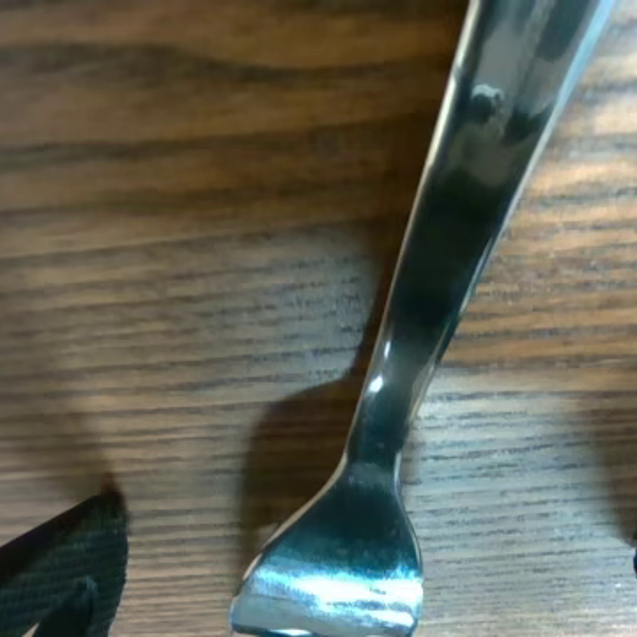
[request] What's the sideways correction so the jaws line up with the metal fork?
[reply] left 6 mm
